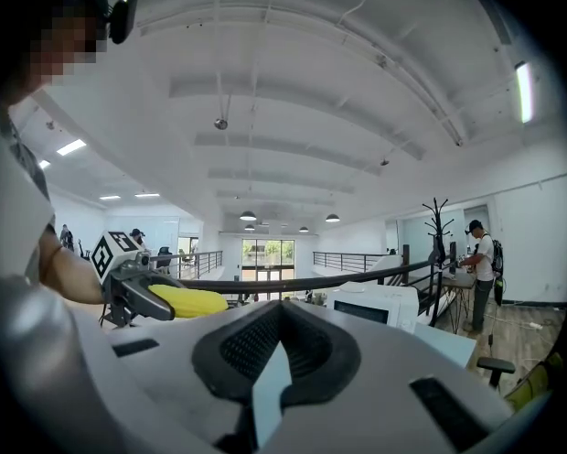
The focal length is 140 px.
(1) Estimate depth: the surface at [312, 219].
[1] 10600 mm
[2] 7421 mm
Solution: 2
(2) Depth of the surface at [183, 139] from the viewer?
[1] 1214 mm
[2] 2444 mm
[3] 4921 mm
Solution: 2
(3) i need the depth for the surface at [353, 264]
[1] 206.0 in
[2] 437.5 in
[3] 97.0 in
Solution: 1
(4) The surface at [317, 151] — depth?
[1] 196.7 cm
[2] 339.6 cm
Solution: 2
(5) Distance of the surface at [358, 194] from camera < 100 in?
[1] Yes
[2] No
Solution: 2
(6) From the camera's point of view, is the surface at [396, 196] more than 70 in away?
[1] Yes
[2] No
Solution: 1
